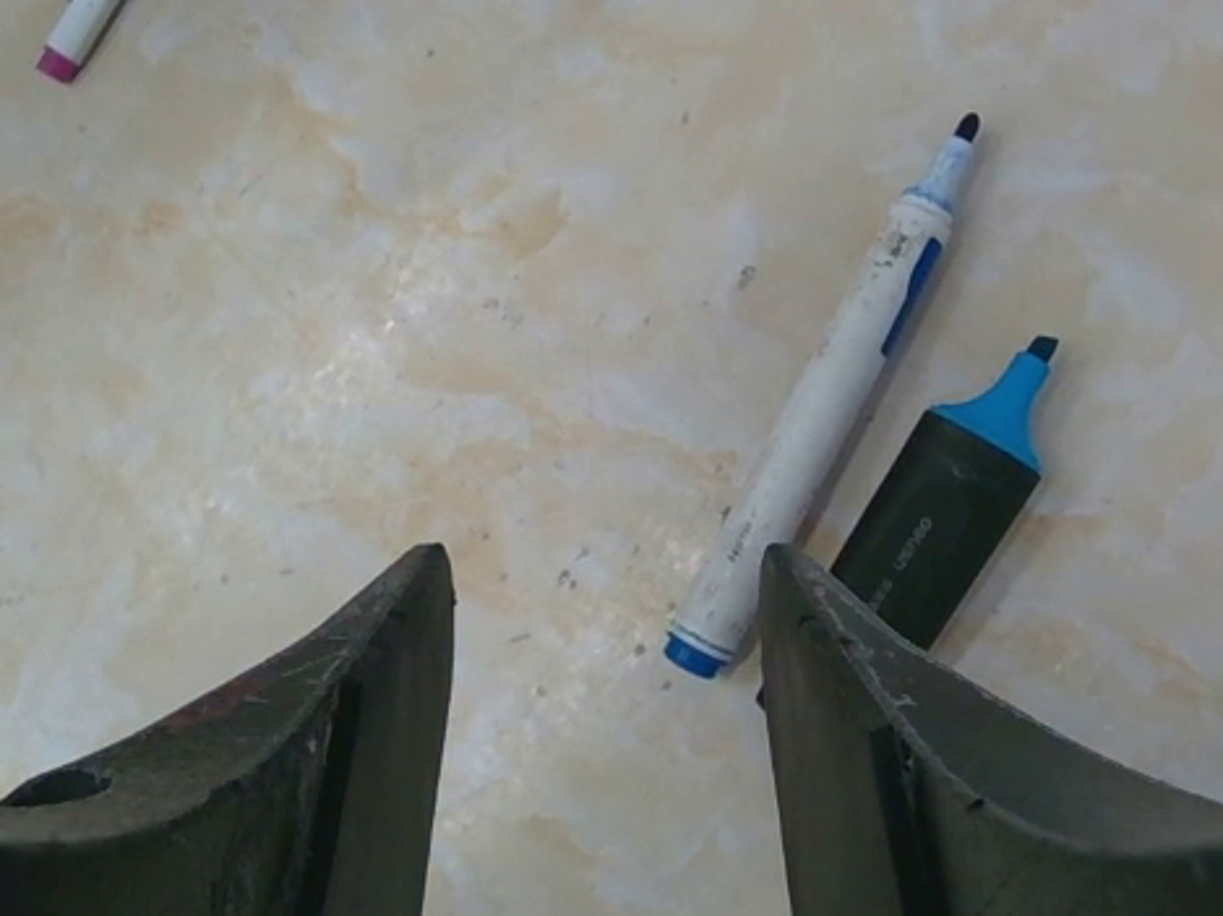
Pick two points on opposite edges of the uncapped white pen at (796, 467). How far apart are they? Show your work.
Actual size ≈ 13.9 cm
Edges: (691, 671), (977, 120)
Size in the image = √((977 - 691)² + (671 - 120)²) = 621 px
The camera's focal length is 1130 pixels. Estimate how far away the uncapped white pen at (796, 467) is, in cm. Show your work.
Distance = focal length · actual size / size in the image = 1130 · 13.9 / 621 = 25.3 cm
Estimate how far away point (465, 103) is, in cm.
29.7
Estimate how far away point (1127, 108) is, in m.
0.25
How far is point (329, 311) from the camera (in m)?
0.30
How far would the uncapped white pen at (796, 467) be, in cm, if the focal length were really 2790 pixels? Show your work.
Distance = focal length · actual size / size in the image = 2790 · 13.9 / 621 = 62.4 cm
